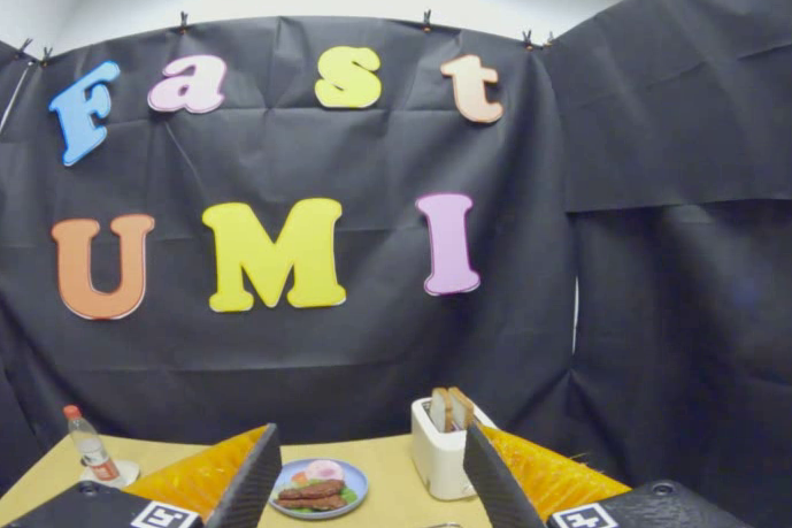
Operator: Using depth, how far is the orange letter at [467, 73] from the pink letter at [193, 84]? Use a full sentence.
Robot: Between the orange letter at [467, 73] and the pink letter at [193, 84], the distance is 844 millimetres.
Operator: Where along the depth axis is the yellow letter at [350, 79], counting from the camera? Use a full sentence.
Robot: The depth of the yellow letter at [350, 79] is 945 millimetres.
